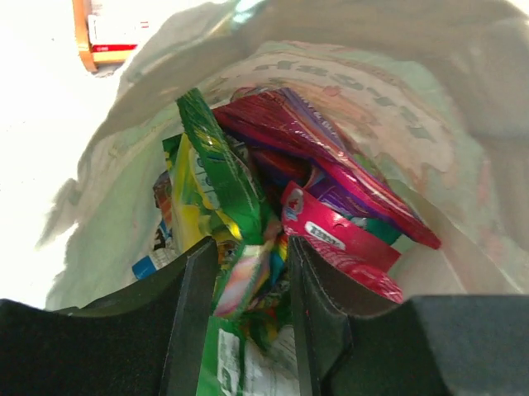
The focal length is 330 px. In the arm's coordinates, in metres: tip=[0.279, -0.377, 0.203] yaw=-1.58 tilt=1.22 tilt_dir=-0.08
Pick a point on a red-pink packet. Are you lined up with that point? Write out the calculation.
Red-pink packet: pixel (347, 239)
Spot straight below the gripper: (251, 242)
Error right in the picture ≈ 0.048 m
Error up in the picture ≈ 0.003 m
Picture right, in the arm's axes = (cos(yaw), sin(yaw)) = (cos(-1.58), sin(-1.58)) = (-0.009, -1.000)
Picture up, in the arm's axes = (-sin(yaw), cos(yaw)) = (1.000, -0.009)
Move = error right × picture right + error up × picture up = 0.048 × (-0.009, -1.000) + 0.003 × (1.000, -0.009) = (0.003, -0.048) m
New position = tip + move = (0.279, -0.377) + (0.003, -0.048) = (0.282, -0.425) m
Distance to move = √(0.003² + (-0.048)²) = 0.048 m
Lined up (within 0.02 m)? 0.048 ≥ 0.02, so no
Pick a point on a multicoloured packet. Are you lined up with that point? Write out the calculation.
Multicoloured packet: pixel (248, 276)
Spot straight below the gripper: (251, 242)
Error right in the picture ≈ -0.001 m
Error up in the picture ≈ -0.015 m
Picture right, in the arm's axes = (cos(yaw), sin(yaw)) = (cos(-1.58), sin(-1.58)) = (-0.009, -1.000)
Picture up, in the arm's axes = (-sin(yaw), cos(yaw)) = (1.000, -0.009)
Move = error right × picture right + error up × picture up = -0.001 × (-0.009, -1.000) + (-0.015) × (1.000, -0.009) = (-0.015, 0.001) m
New position = tip + move = (0.279, -0.377) + (-0.015, 0.001) = (0.264, -0.376) m
Distance to move = √((-0.015)² + 0.001²) = 0.015 m
Lined up (within 0.02 m)? 0.015 < 0.02, so yes
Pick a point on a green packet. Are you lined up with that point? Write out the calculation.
Green packet: pixel (219, 177)
Spot straight below the gripper: (251, 242)
Error right in the picture ≈ -0.016 m
Error up in the picture ≈ 0.026 m
Picture right, in the arm's axes = (cos(yaw), sin(yaw)) = (cos(-1.58), sin(-1.58)) = (-0.009, -1.000)
Picture up, in the arm's axes = (-sin(yaw), cos(yaw)) = (1.000, -0.009)
Move = error right × picture right + error up × picture up = -0.016 × (-0.009, -1.000) + 0.026 × (1.000, -0.009) = (0.026, 0.016) m
New position = tip + move = (0.279, -0.377) + (0.026, 0.016) = (0.305, -0.361) m
Distance to move = √(0.026² + 0.016²) = 0.031 m
Lined up (within 0.02 m)? 0.031 ≥ 0.02, so no
